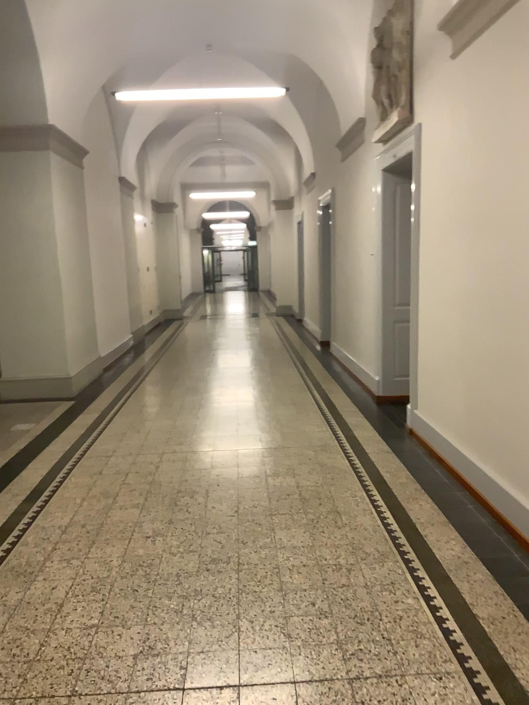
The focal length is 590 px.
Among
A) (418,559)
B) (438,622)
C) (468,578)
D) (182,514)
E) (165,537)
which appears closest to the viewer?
(438,622)

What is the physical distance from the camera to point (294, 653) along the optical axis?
2.27 meters

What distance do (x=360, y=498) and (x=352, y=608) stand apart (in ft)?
3.86

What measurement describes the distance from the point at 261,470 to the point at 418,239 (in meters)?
2.07

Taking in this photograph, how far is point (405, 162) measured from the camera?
475 centimetres

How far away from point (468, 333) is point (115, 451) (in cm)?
279

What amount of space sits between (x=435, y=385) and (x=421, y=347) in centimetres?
33

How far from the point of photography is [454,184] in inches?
153

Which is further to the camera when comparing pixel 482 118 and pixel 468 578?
pixel 482 118

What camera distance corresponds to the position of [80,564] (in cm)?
298

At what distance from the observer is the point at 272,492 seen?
3.80 metres

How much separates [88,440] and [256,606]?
276cm

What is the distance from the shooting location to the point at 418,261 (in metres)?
4.44

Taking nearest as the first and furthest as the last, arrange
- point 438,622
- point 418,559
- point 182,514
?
1. point 438,622
2. point 418,559
3. point 182,514

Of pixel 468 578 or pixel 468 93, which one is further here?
pixel 468 93

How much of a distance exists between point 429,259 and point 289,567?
8.29 ft

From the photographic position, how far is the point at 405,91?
471 cm

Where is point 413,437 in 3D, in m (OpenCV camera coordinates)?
(1.22, 0.76, 4.78)

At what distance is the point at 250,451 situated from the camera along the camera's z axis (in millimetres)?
4586

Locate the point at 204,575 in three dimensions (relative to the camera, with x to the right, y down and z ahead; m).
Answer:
(-0.29, 1.11, 2.83)

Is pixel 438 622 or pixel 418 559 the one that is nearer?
pixel 438 622

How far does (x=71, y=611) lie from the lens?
2584mm

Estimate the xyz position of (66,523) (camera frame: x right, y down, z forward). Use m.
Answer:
(-1.15, 1.04, 3.44)
